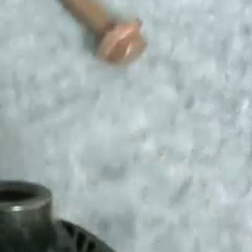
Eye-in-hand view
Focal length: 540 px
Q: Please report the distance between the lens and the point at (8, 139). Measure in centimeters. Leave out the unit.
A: 18.1
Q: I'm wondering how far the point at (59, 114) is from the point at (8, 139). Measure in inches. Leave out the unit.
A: 0.8
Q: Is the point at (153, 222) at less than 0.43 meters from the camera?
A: yes
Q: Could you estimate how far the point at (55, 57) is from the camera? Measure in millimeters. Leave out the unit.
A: 196
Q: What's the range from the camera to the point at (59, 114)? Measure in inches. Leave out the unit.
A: 7.4
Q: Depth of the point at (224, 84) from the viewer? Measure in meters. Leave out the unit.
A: 0.209
